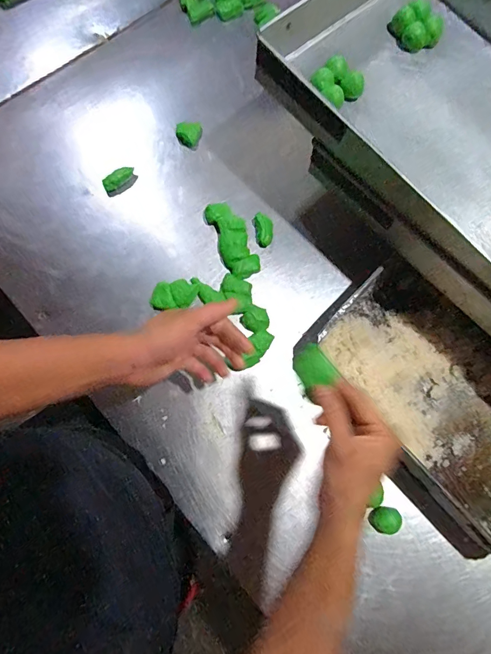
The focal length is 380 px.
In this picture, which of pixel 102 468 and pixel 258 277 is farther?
pixel 258 277

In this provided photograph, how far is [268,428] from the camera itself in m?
0.537

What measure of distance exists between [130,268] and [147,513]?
354 millimetres

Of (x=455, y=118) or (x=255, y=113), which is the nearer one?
(x=455, y=118)

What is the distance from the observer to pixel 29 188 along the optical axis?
644 mm

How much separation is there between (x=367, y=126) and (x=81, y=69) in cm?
54.8

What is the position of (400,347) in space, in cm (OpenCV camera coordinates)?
(22.9, 3.0, 55.9)

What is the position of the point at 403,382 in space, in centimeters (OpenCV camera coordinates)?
(22.8, 8.0, 54.5)

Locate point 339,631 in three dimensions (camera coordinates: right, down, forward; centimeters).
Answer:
(7.7, 24.6, 31.3)

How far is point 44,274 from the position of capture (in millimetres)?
606

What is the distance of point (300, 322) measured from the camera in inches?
22.59

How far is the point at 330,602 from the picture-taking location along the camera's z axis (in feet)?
1.052

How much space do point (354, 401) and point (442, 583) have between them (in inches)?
12.82

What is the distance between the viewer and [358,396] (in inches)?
14.39

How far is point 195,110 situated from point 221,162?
0.140 m

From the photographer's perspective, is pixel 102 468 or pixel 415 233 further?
pixel 415 233

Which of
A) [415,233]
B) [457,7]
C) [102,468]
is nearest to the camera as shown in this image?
[102,468]

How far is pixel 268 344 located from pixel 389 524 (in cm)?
28.0

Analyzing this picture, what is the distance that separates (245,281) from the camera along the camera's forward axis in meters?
0.580

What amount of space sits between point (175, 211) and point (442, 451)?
20.93 inches

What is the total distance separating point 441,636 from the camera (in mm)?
481

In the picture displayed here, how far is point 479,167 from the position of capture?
524mm

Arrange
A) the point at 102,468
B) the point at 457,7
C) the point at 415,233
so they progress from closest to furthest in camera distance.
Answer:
the point at 102,468
the point at 415,233
the point at 457,7
